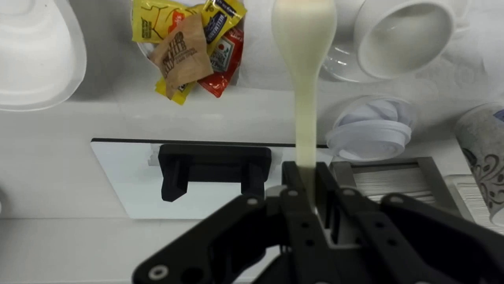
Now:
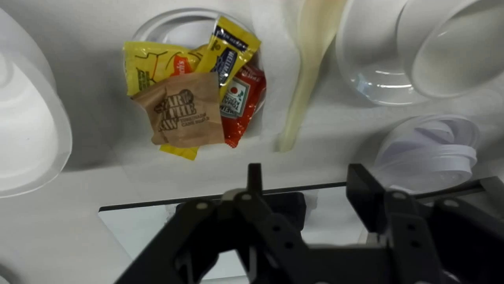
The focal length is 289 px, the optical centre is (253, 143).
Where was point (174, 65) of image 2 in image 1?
[173, 19]
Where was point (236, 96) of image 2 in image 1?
[222, 52]
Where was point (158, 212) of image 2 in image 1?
[144, 149]
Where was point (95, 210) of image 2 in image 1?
[87, 140]
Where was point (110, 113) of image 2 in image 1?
[114, 53]
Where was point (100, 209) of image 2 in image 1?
[92, 139]
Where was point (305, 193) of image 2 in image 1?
[272, 150]
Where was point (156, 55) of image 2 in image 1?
[159, 8]
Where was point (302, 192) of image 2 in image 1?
[270, 148]
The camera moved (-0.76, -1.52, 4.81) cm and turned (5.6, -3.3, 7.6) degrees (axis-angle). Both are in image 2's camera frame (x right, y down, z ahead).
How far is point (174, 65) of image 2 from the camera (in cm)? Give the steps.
Same point in image 1: (173, 19)
Lens distortion: small
Corrected for the turn = (173, 19) rotated by (-5.6, 3.3, -7.6) degrees = (180, 63)
Parallax in x = 180 − 174 = 6 px, too small to triangulate
Estimated depth ≈ 17.4 cm
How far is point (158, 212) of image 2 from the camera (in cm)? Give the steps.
Same point in image 1: (144, 149)
Lens distortion: small
Corrected for the turn = (144, 149) rotated by (-5.6, 3.3, -7.6) degrees = (165, 190)
Parallax in y = 190 − 212 = -22 px
Pixels from centre = 190 − 143 = 47 px
Depth = (focal length × move down − pixels from centre × move ahead) ÷ parallax = (289 × (-1.52) − 47 × 4.81) ÷ (-22) = (-439.28 − 226.07) ÷ (-22) = -665.35 ÷ (-22) = 30.2 cm
